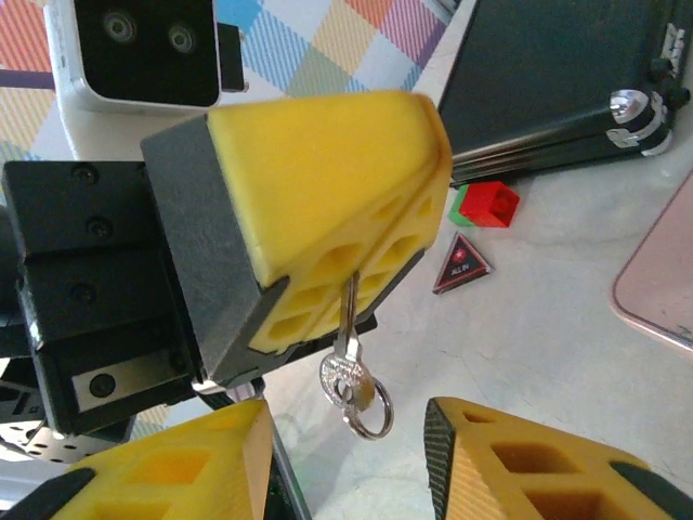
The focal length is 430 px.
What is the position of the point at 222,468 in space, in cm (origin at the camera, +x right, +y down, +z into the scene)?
(-1.8, 3.1, 6.4)

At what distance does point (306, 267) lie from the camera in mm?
76

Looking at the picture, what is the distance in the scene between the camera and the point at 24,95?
0.55m

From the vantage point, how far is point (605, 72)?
0.29 meters

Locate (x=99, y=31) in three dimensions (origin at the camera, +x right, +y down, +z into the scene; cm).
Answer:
(-6.7, -6.4, 11.7)

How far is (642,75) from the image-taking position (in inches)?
10.78

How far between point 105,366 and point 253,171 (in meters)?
0.07

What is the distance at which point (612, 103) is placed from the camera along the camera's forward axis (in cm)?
27.8

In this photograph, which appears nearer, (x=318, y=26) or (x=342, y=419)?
(x=342, y=419)

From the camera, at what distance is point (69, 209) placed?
104 millimetres

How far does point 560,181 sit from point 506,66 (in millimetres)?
117

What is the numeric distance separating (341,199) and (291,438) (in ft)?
1.75

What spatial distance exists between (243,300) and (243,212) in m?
0.02

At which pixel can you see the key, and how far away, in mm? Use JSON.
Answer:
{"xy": [349, 325], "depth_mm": 100}

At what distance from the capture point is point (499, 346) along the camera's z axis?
0.35m

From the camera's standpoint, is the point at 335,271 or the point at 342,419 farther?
the point at 342,419

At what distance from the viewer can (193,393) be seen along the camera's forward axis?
0.12 meters

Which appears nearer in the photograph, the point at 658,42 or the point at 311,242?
the point at 311,242
